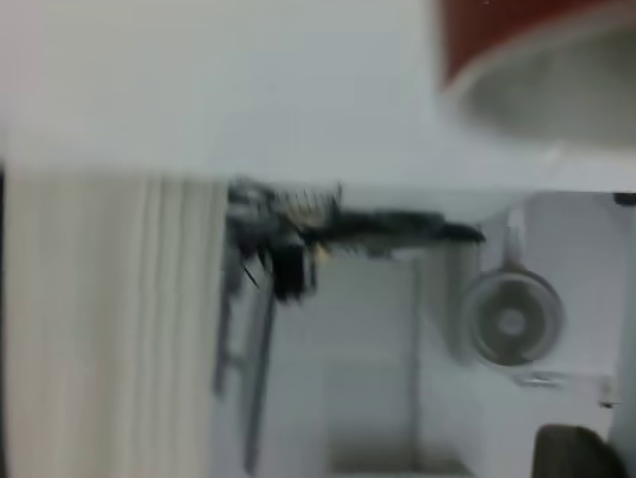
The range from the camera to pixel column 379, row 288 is 41.4 inches.
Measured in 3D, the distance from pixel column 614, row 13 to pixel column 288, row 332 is 39.0 inches.
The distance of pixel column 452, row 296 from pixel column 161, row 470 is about 22.4 inches.
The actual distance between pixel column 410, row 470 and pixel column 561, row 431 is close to 38.3 inches.
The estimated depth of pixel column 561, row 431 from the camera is 4.8 inches.
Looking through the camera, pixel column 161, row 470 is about 21.8 inches away.
